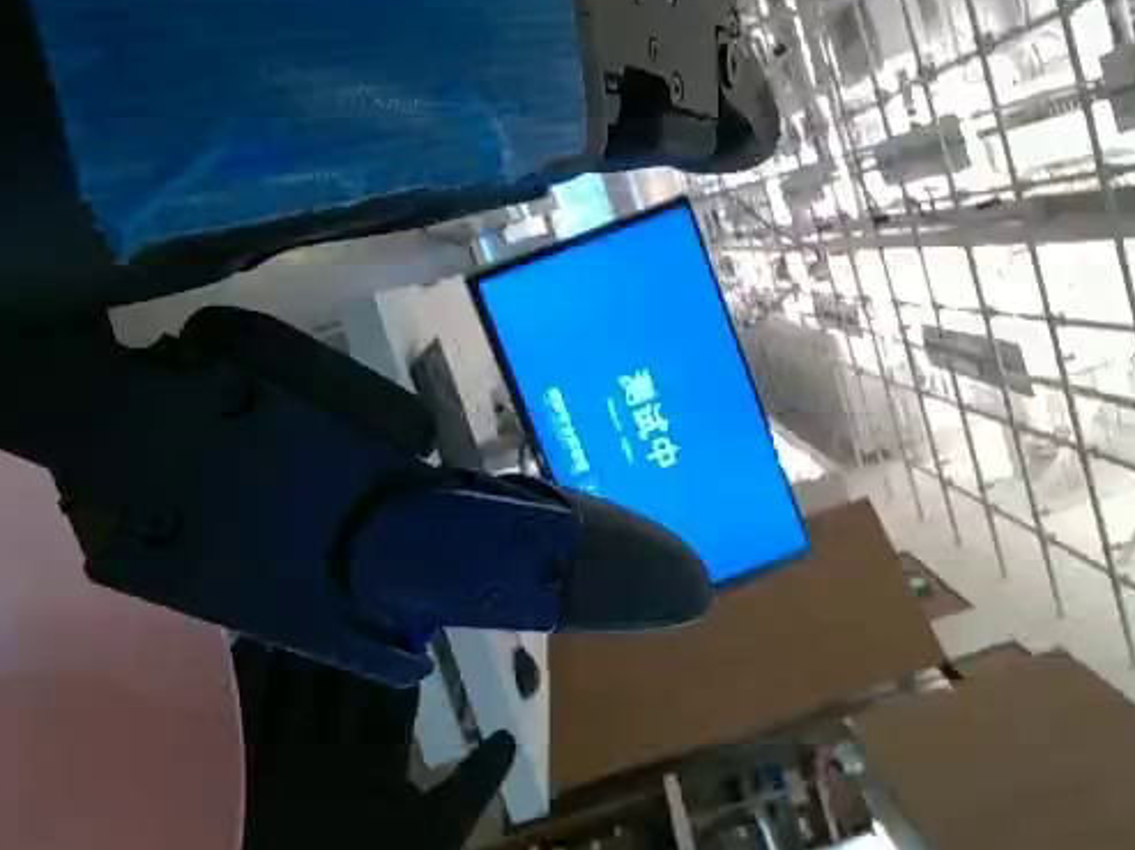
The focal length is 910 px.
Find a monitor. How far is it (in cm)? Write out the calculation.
Position in the image: (611, 328)
Opposite edges: (539, 451), (749, 374)
Size in pixels = √((749 - 539)² + (451 - 374)²) = 224 px
True size ≈ 34.4 cm
Depth = focal length · true size / size in pixels = 910 · 34.4 / 224 = 139.8 cm
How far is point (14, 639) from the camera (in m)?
0.327
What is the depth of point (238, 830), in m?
0.329
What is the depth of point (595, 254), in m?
1.349
